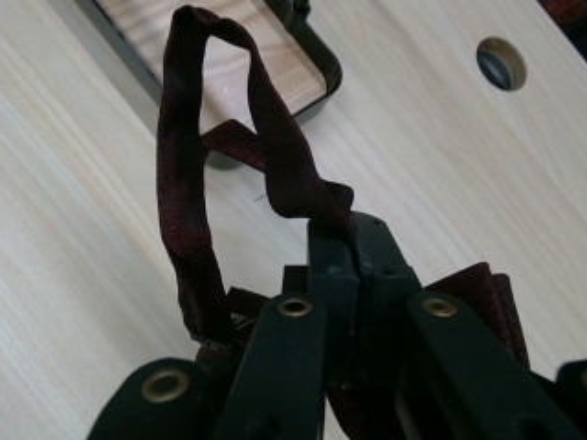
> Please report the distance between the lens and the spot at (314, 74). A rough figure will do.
~26 centimetres
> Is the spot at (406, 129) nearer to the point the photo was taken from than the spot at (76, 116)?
No
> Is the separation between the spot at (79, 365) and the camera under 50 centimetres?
Yes
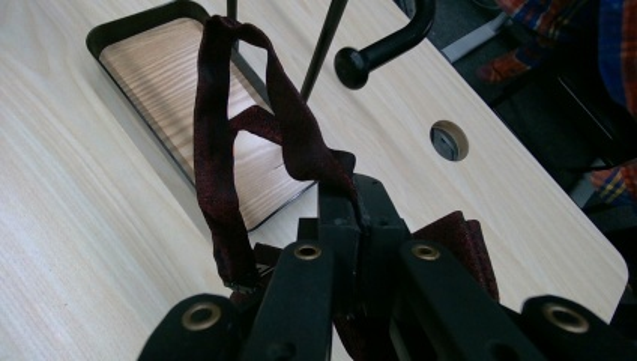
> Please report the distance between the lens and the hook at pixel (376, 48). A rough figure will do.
~10 centimetres
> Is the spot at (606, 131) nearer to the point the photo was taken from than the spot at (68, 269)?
No
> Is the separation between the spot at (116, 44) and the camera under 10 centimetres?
No
